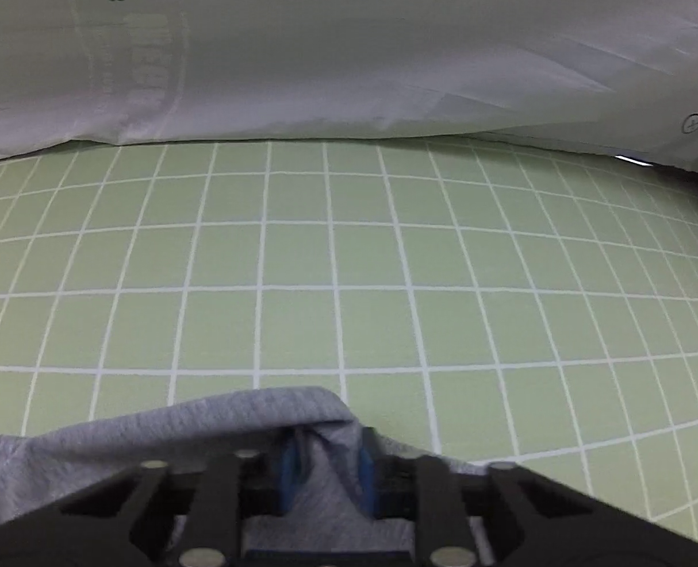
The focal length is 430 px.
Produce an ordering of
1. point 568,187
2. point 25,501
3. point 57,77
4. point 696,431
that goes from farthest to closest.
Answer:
point 568,187 → point 57,77 → point 696,431 → point 25,501

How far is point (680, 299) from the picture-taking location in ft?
0.796

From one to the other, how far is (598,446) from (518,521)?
0.150m

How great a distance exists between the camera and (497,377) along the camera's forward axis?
191 millimetres

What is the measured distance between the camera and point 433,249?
23.6 centimetres

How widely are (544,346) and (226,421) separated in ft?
0.527

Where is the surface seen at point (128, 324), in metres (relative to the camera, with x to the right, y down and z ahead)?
(-0.107, 0.018, 0.190)

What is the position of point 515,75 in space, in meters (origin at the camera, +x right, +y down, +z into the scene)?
(0.109, -0.139, 0.245)

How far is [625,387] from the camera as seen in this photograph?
0.194 meters

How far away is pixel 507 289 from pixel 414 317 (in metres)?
0.060

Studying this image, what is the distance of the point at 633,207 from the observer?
0.299 m

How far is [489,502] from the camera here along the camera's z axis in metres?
0.079

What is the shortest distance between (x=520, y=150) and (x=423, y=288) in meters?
0.182

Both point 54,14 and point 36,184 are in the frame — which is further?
point 36,184

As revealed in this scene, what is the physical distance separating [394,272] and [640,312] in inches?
6.44

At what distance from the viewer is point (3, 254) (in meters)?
0.209

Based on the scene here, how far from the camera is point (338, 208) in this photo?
0.248 metres

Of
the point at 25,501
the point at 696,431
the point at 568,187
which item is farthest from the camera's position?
the point at 568,187

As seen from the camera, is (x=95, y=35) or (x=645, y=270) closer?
(x=95, y=35)

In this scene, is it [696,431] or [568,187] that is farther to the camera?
[568,187]

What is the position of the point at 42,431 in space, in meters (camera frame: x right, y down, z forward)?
(-0.142, 0.065, 0.153)

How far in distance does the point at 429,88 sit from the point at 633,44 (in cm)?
14.9

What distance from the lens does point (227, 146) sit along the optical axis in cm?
27.9
